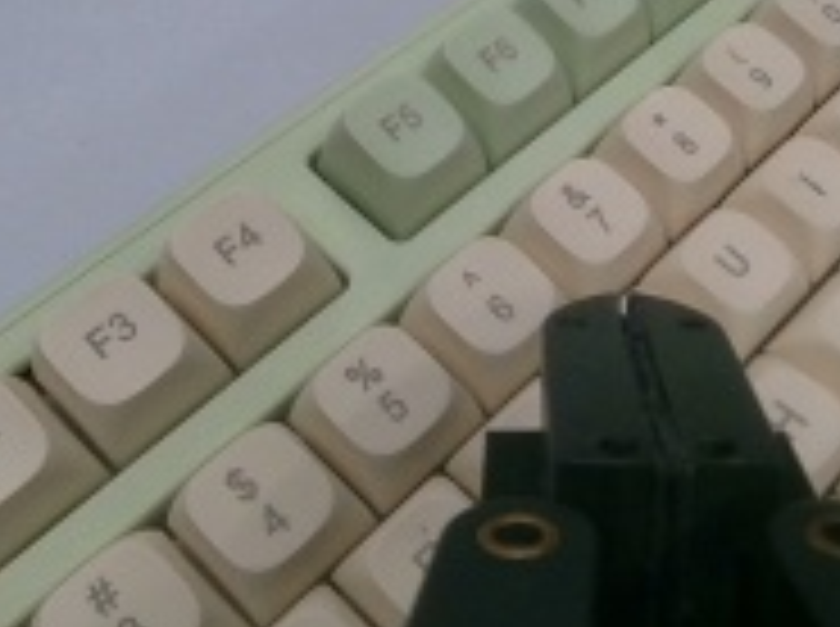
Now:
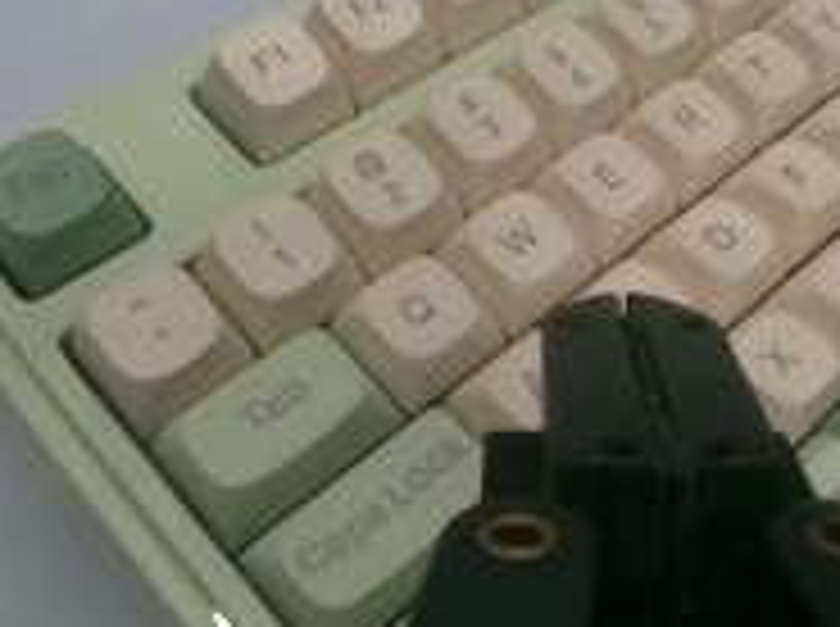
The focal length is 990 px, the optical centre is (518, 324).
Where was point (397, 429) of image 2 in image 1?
out of view
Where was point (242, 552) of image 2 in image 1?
out of view
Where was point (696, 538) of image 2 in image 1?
on the gripper
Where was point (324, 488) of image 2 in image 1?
out of view
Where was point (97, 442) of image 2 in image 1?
out of view
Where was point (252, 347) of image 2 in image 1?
out of view
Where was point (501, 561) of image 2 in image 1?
on the gripper
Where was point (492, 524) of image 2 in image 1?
on the gripper
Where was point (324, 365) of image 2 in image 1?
out of view
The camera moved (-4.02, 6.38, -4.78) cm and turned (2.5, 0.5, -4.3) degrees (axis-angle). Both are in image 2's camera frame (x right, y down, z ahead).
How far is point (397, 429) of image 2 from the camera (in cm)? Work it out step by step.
In image 1: out of view, so can't triangulate
Depth ~ 13.1 cm
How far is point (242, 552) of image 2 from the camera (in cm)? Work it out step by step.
In image 1: out of view, so can't triangulate
Depth ~ 12.0 cm
